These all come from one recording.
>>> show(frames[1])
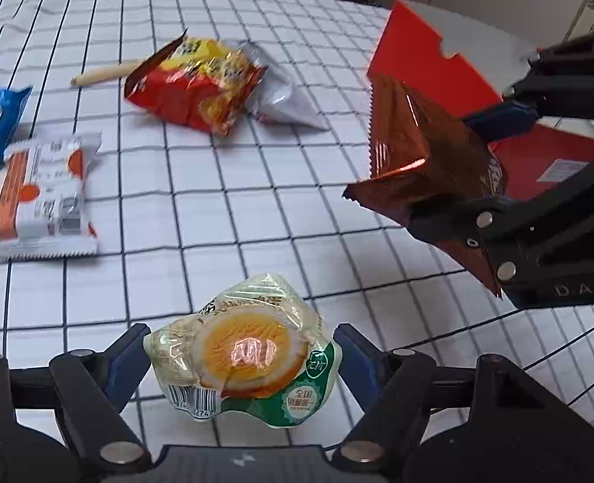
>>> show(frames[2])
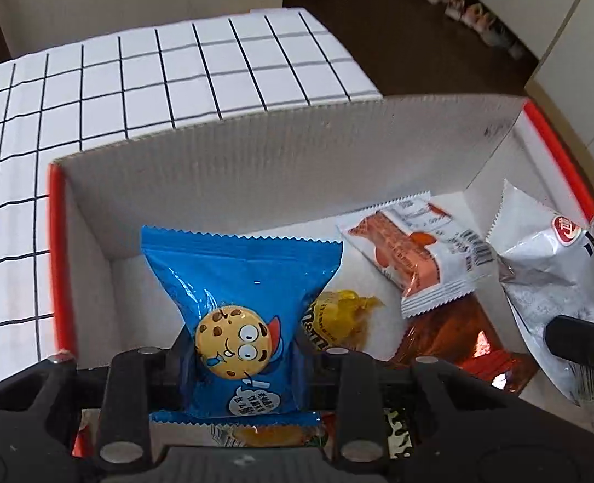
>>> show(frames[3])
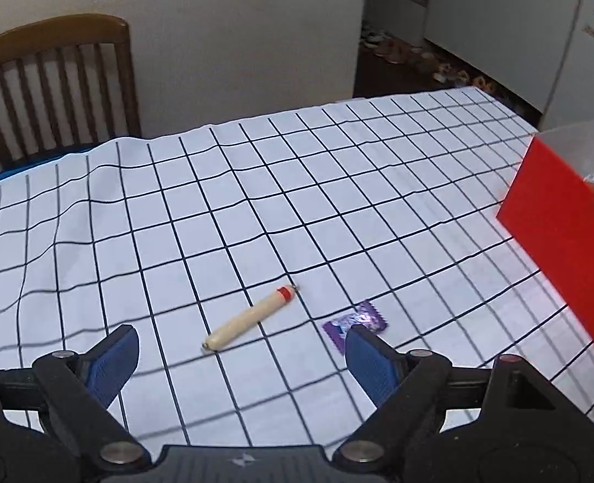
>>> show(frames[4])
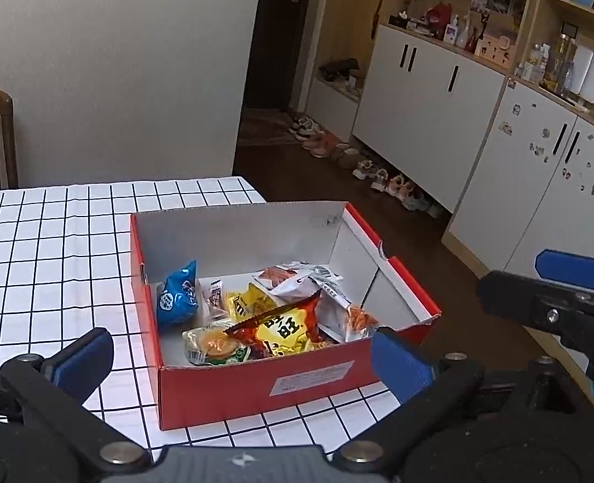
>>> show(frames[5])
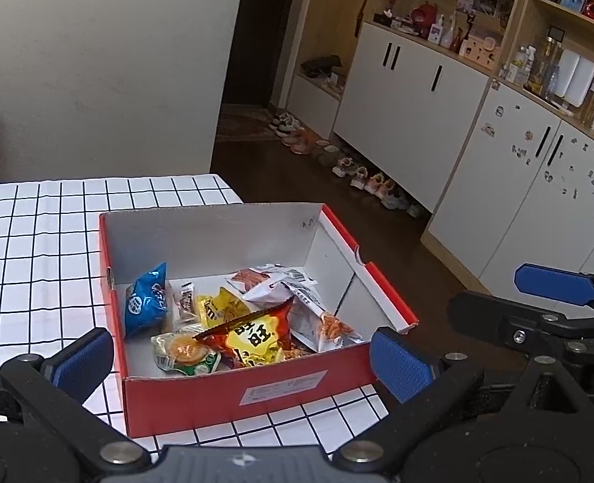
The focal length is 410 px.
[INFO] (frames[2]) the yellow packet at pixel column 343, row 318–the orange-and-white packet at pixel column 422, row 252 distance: 61 mm.
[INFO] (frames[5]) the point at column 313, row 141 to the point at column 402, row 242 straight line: 1038 mm.
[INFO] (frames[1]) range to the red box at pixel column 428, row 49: 364 mm.
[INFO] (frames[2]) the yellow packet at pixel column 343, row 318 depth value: 215 mm.
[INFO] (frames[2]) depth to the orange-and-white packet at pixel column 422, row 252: 230 mm.
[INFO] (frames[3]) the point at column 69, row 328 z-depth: 287 mm.
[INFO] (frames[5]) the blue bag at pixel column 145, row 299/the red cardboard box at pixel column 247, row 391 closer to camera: The red cardboard box.
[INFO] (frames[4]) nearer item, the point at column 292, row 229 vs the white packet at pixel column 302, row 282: The white packet at pixel column 302, row 282.
